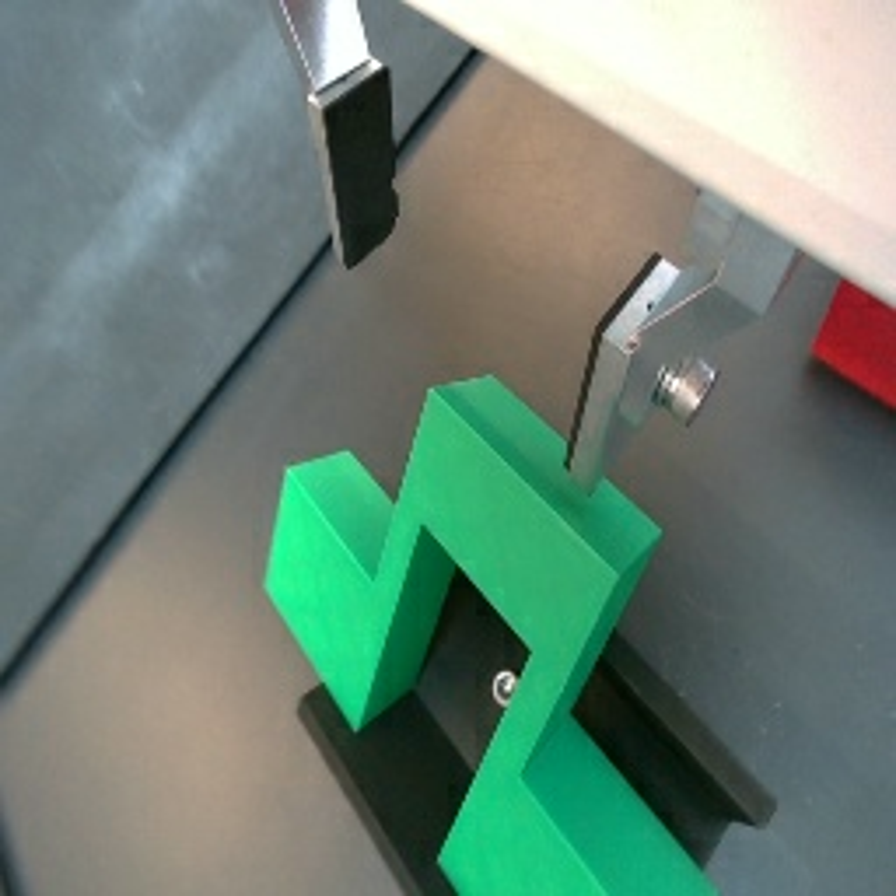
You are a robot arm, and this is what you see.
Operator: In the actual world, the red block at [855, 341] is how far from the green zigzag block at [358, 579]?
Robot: About 0.184 metres.
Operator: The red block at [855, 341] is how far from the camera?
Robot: Roughly 0.191 metres.
